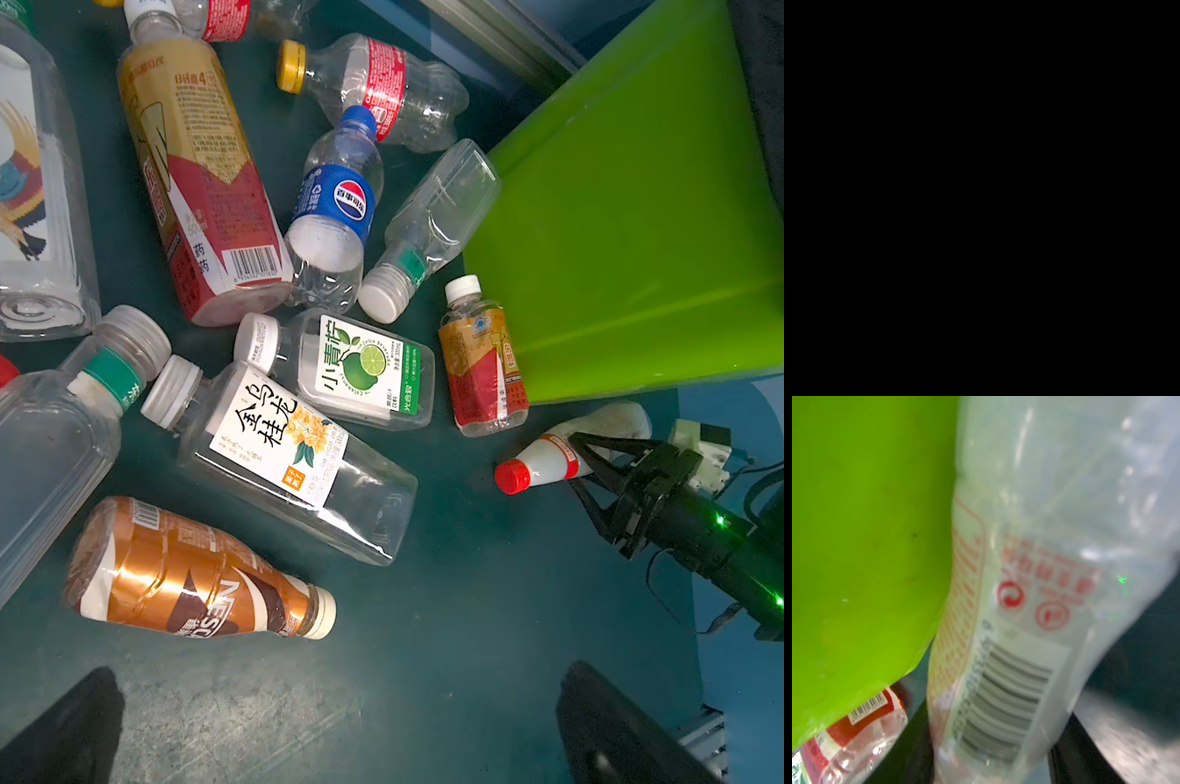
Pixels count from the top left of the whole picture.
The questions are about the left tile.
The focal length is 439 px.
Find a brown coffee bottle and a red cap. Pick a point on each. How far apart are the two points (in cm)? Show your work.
Brown coffee bottle: at (190, 576), depth ≈ 22.5 cm
Red cap: at (512, 476), depth ≈ 41.2 cm
Gap in the image plane ≈ 23.9 cm
Depth gap = 41.2 − 22.5 = 18.7 cm
Total distance = √(gap in the image plane² + depth gap²) = √(23.9² + 18.7²) = 30.3 cm
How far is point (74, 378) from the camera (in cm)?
22.3
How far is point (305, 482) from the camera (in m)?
0.273
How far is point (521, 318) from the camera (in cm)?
39.1
